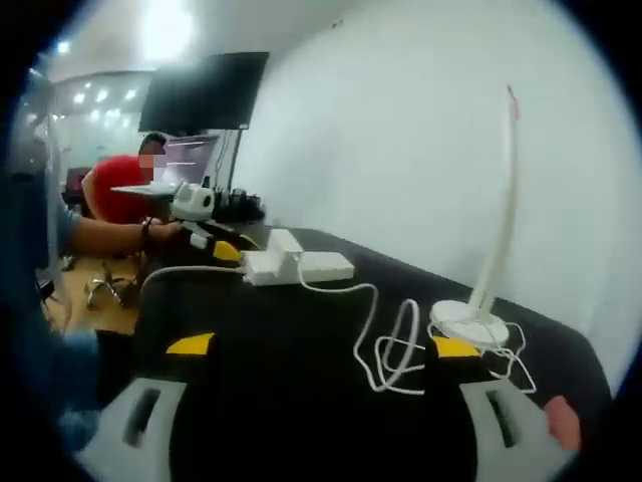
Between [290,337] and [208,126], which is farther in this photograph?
[208,126]

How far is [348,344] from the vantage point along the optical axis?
20.5 cm

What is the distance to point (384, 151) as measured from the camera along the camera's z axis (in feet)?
2.45

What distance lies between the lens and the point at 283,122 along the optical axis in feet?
4.63

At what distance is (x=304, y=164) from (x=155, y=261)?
1020 mm

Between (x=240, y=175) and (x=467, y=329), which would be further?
(x=240, y=175)

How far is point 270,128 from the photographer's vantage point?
1.60 metres

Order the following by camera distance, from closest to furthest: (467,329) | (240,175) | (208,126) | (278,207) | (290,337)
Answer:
(290,337)
(467,329)
(208,126)
(278,207)
(240,175)

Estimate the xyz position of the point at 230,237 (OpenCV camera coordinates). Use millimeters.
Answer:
(-182, -11, 392)

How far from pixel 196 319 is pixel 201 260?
0.18 m

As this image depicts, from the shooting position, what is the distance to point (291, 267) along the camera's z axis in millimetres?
290

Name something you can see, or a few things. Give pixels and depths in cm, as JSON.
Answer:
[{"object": "lamp", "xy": [492, 251], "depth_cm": 24.2}]

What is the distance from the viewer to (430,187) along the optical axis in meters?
0.61

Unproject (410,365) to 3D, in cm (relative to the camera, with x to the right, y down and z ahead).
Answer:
(8.9, 12.3, 17.6)

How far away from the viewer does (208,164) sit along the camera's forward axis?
685 mm

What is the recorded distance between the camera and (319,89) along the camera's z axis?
108.1 centimetres

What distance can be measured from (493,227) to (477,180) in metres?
0.14

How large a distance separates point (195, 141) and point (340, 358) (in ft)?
3.06
